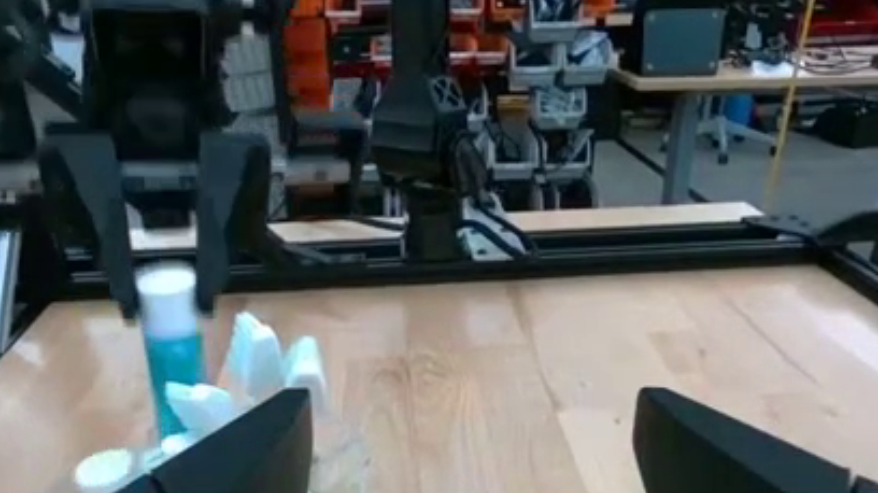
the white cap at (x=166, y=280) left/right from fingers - Left 9.7 centimeters.
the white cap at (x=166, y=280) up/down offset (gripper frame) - Down 2.7 centimeters.
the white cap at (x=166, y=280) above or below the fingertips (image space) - Above.
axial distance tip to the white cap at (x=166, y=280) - 14.0 centimeters.
